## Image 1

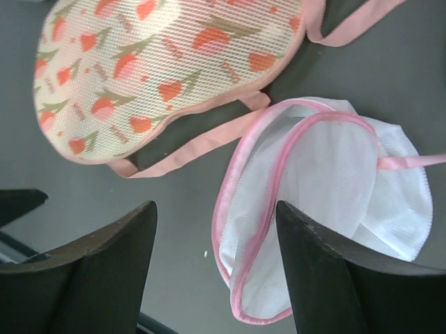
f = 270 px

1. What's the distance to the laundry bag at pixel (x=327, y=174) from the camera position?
7.7 inches.
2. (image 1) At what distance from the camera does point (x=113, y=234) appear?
3.7 inches.
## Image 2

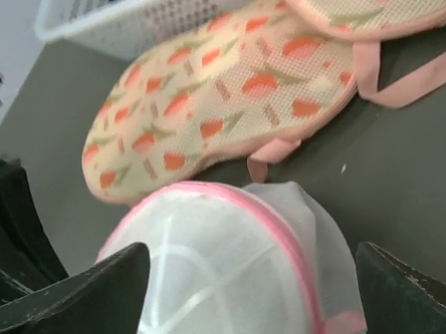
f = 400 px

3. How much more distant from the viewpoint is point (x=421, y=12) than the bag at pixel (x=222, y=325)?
4.5 inches.
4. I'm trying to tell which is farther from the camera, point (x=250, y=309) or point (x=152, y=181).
Point (x=152, y=181).
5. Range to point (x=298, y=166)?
13.3 inches.
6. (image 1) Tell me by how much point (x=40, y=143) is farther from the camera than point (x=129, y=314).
10.6 inches.
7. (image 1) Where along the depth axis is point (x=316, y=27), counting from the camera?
8.9 inches.
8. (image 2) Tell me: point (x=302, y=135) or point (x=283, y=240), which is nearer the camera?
Point (x=283, y=240).
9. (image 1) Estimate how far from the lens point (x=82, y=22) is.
10.6 inches.
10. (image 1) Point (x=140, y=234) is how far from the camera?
4.6 inches.
